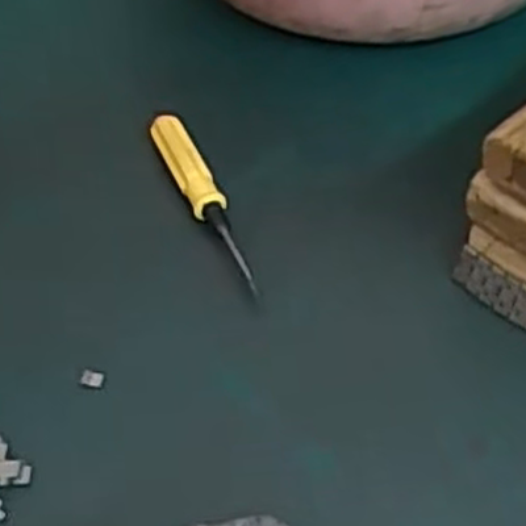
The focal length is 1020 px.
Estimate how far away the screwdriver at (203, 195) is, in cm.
47.1
